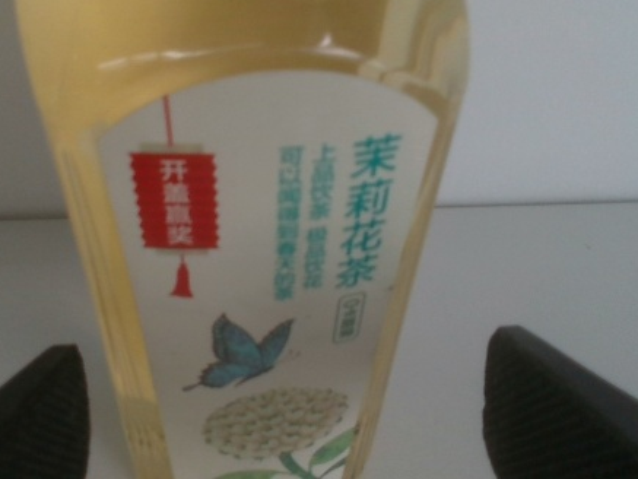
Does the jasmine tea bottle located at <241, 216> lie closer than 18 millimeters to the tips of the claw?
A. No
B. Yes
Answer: A
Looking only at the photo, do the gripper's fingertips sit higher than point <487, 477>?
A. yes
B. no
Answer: A
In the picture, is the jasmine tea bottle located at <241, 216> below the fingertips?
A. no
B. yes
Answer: A
